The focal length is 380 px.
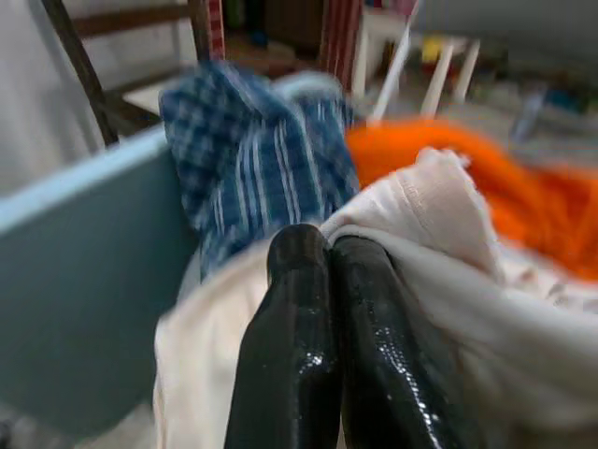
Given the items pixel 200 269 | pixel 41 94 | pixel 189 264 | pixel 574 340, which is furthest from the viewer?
pixel 41 94

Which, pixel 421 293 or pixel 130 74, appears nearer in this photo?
pixel 421 293

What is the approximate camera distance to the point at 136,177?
0.778ft

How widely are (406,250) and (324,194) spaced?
0.380 ft

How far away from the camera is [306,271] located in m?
0.07

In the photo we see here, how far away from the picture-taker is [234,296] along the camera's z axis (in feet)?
0.56

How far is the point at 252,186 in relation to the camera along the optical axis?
0.668 ft

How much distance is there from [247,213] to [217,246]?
24 millimetres

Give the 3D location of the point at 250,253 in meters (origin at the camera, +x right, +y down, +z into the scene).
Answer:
(-0.023, 0.013, 0.181)

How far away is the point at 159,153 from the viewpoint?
0.24 meters

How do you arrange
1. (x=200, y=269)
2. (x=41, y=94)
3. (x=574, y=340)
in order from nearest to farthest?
(x=574, y=340) → (x=200, y=269) → (x=41, y=94)

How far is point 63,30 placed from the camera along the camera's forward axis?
733 millimetres

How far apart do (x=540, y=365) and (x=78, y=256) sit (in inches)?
9.21

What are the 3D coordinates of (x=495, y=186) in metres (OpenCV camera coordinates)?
(0.115, -0.024, 0.217)

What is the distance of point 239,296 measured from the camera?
171 mm

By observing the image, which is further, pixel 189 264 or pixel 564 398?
pixel 189 264

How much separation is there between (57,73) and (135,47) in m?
0.20

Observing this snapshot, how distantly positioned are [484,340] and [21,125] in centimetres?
101.9

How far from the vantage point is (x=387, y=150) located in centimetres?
24.1

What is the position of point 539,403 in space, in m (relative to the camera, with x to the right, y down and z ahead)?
(0.049, 0.036, 0.076)

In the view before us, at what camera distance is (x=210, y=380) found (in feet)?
0.47

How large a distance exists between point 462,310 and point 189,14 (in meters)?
1.06

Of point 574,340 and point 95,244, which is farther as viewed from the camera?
point 95,244
